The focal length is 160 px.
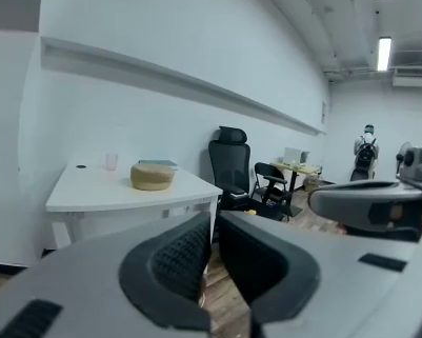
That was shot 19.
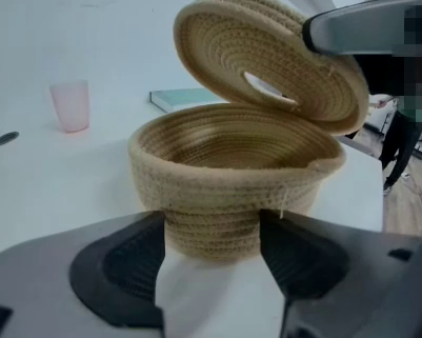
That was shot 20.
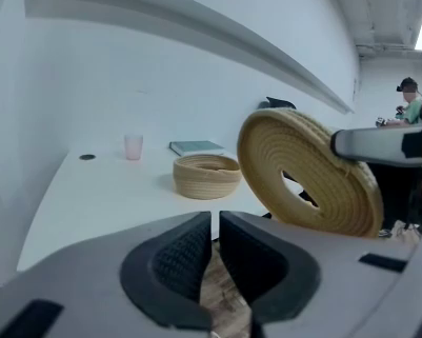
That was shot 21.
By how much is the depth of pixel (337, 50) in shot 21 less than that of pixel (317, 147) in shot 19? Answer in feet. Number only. 7.7
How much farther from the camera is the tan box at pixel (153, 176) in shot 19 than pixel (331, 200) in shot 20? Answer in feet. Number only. 1.8
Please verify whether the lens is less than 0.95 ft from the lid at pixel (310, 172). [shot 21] yes
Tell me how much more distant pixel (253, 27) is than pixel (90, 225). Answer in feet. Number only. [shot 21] 1.2
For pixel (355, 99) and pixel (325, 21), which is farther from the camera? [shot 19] pixel (355, 99)
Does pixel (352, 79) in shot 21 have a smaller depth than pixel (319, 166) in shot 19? yes
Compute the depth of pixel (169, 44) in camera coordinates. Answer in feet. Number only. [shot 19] 2.9
